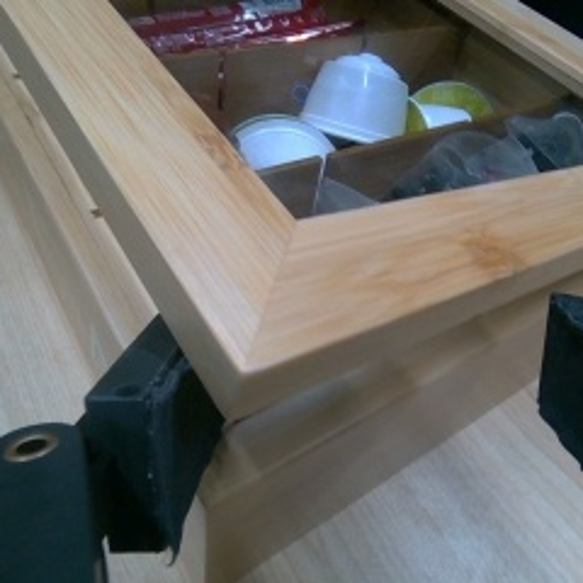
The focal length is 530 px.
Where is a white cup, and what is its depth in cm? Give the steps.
Pixel: (358, 100)
Edge pixels: (317, 83), (405, 112)
Size in pixels = sqrt((405 - 317)**2 + (112 - 83)**2) = 93 px
Real size ~ 3.8 cm
Distance from the camera = focal length * real size / size in pixels = 530 * 3.8 / 93 = 21.7 cm
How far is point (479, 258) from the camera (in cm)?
8.8
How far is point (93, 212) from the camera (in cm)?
13.1
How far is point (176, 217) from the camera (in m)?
0.076
